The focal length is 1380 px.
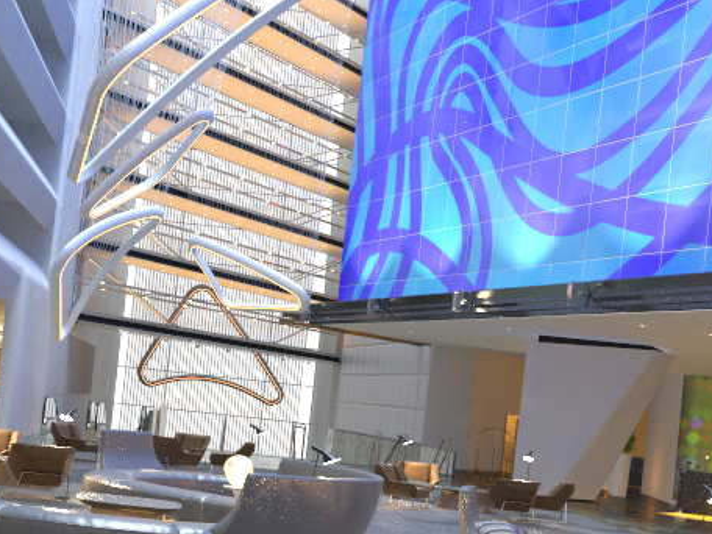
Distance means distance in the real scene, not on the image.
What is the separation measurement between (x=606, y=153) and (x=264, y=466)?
11577 millimetres

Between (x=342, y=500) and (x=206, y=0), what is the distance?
1514cm

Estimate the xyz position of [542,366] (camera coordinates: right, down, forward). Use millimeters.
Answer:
(4776, 2580, 36316)

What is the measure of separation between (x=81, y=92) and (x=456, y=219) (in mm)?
12660

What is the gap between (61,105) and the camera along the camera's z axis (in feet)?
126

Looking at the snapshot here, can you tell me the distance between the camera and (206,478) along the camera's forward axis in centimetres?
2143

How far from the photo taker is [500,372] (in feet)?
166

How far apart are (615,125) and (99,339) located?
3410cm

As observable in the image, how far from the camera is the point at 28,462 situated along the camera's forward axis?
18.3m

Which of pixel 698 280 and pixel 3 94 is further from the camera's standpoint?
pixel 3 94

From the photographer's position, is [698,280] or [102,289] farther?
[102,289]

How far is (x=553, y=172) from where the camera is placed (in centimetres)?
3331

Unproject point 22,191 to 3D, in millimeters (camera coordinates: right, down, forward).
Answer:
(-8263, -1903, 33989)

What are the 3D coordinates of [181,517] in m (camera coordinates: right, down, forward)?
(-2.19, 3.16, 17.20)

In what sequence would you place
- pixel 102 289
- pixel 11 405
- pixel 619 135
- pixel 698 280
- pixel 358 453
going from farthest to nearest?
pixel 358 453, pixel 102 289, pixel 11 405, pixel 619 135, pixel 698 280

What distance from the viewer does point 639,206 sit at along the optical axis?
2992 centimetres

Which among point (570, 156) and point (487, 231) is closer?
point (570, 156)

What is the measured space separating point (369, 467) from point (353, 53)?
26.2 metres

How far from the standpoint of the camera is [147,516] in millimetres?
15055

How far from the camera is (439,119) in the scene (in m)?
39.3

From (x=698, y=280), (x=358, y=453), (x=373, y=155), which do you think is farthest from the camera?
(x=358, y=453)

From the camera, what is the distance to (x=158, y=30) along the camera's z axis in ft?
86.2

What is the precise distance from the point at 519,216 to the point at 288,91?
2522 cm
